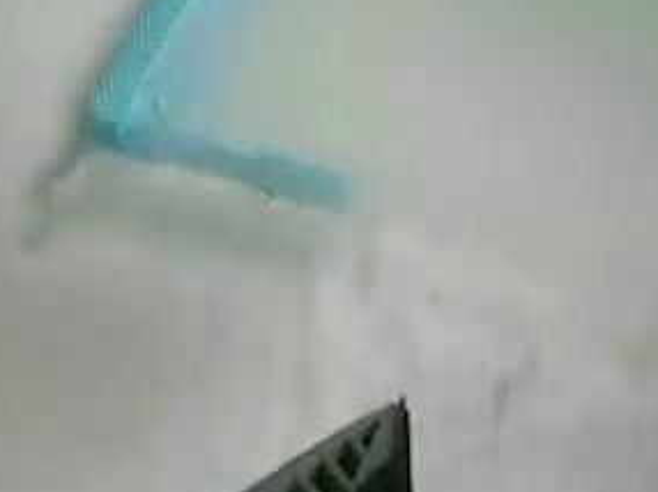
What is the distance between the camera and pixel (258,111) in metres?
0.249 m
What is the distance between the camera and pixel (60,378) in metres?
0.244 m
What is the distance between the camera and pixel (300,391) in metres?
0.238 m
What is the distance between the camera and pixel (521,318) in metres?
0.238 m
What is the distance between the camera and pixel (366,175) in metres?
0.245 m
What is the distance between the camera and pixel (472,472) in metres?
0.234 m
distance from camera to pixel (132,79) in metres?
0.253 m
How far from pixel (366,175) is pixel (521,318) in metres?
0.049 m
